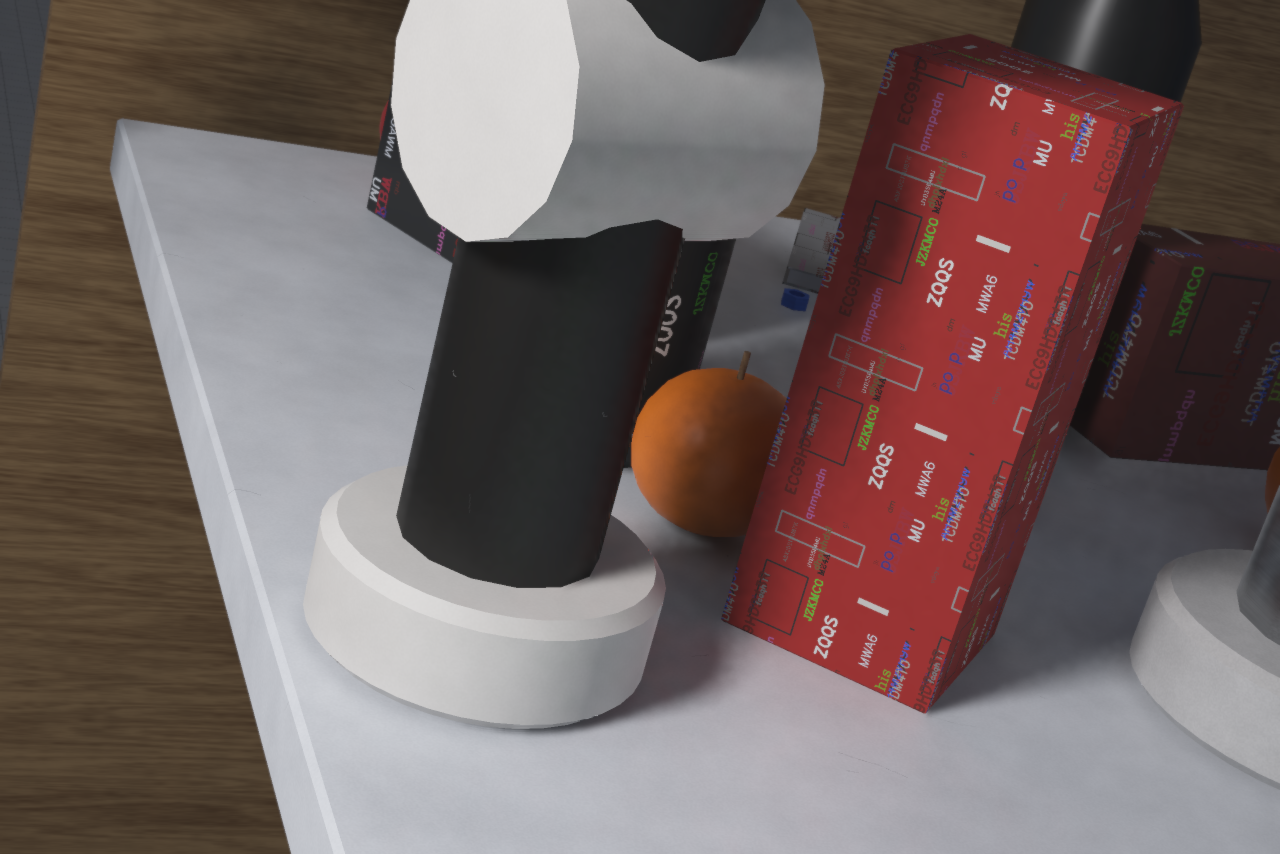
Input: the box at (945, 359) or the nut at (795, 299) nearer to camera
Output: Of the box at (945, 359) and the nut at (795, 299), the lower depth value goes to the box.
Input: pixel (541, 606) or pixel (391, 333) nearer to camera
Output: Of pixel (541, 606) and pixel (391, 333), the lower depth value goes to pixel (541, 606).
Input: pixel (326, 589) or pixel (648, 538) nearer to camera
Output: Of pixel (326, 589) and pixel (648, 538), the lower depth value goes to pixel (326, 589).
